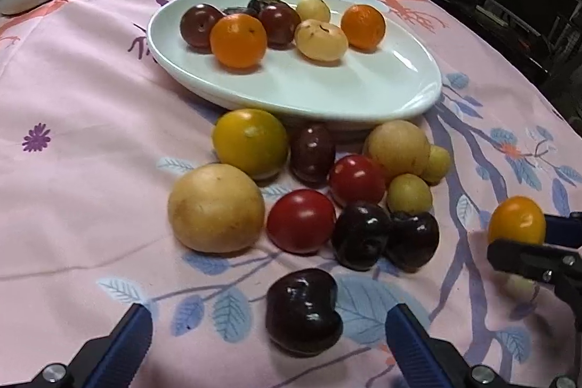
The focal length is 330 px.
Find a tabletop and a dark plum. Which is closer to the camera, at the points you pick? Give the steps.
Tabletop: pixel (0, 209), depth ~ 15.3 cm
Dark plum: pixel (303, 312), depth ~ 12.2 cm
Compare the depths: 12.2 < 15.3
Answer: dark plum
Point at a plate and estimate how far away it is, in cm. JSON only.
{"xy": [321, 87], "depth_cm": 24.0}
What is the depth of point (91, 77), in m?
0.229
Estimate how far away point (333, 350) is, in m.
0.135
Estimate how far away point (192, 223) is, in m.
0.138
